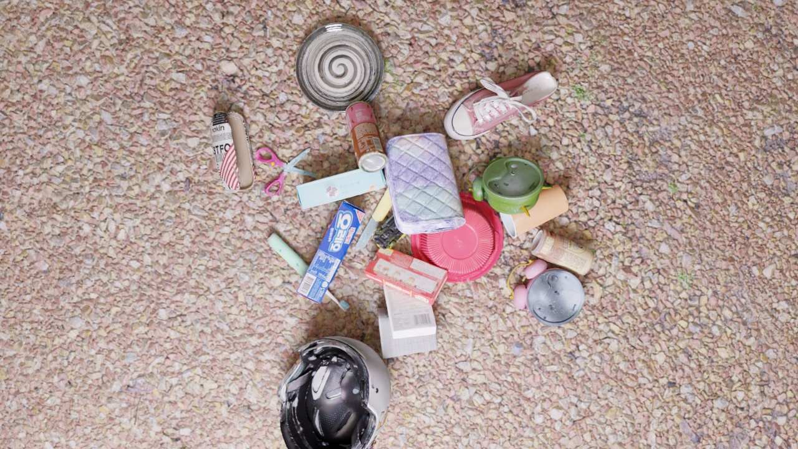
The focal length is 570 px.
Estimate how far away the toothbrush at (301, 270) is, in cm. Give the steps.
Opposite edges: (269, 236), (346, 310)
Actual size parallel to the image plane ≈ 22.3 cm
Size in pixels = √((346 - 269)² + (310 - 236)²) = 107 px
Distance = focal length × actual size / size in pixels = 570 × 22.3 / 107 = 118.8 cm
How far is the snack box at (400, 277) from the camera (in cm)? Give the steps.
Opposite edges: (371, 260), (441, 288)
Actual size parallel to the image plane ≈ 15.0 cm
Size in pixels = √((441 - 371)² + (288 - 260)²) = 75 px
Distance = focal length × actual size / size in pixels = 570 × 15.0 / 75 = 114.0 cm
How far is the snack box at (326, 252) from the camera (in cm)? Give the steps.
Opposite edges: (354, 205), (308, 298)
Actual size parallel to the image plane ≈ 20.9 cm
Size in pixels = √((354 - 308)² + (298 - 205)²) = 104 px
Distance = focal length × actual size / size in pixels = 570 × 20.9 / 104 = 114.5 cm
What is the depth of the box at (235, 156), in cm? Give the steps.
Opposite edges: (224, 111), (240, 190)
Actual size parallel to the image plane ≈ 16.3 cm
Size in pixels = √((240 - 224)² + (190 - 111)²) = 81 px
Distance = focal length × actual size / size in pixels = 570 × 16.3 / 81 = 114.7 cm
